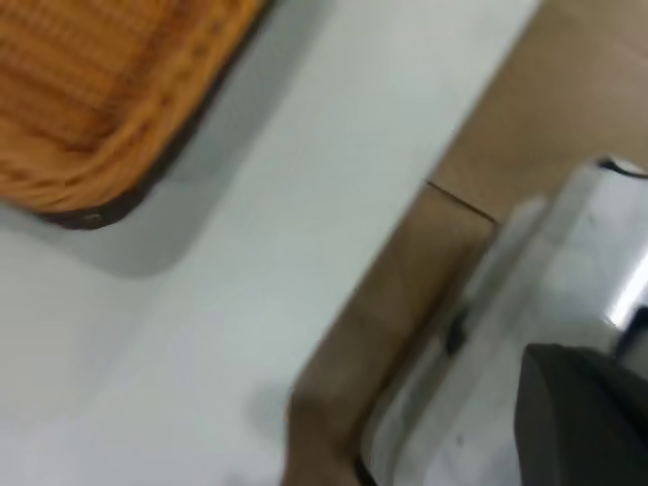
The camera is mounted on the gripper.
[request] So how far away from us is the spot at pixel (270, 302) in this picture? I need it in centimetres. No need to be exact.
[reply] 37cm
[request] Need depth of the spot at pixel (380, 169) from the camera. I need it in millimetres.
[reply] 388mm
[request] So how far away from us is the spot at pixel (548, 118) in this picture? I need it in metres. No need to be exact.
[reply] 1.19m
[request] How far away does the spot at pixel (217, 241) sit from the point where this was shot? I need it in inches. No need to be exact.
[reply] 15in
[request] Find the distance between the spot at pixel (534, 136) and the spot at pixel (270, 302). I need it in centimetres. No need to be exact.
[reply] 96cm
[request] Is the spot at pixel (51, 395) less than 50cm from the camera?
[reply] Yes
